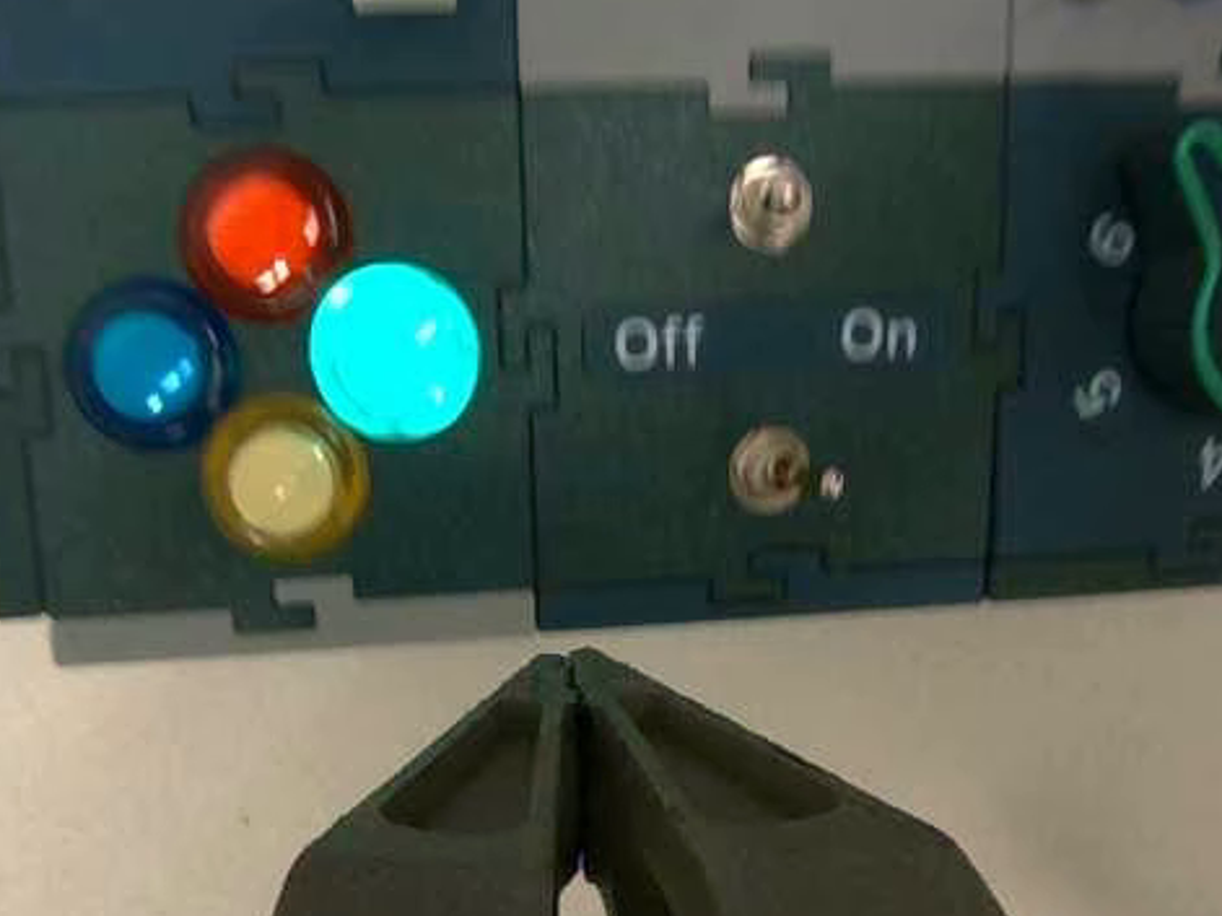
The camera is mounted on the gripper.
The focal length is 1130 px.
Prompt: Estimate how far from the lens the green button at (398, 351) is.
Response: 22.0 centimeters

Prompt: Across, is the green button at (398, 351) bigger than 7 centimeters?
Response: no

